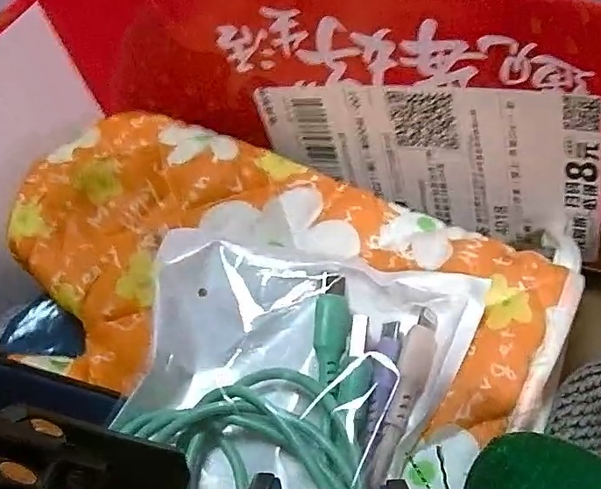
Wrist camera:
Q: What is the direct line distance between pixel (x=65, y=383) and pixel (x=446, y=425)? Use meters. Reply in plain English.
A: Close to 0.108 m.
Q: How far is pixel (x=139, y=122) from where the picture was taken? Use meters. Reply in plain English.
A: The camera is 0.256 m from pixel (x=139, y=122).
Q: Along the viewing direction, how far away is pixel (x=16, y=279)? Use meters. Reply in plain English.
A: 0.260 m, roughly.
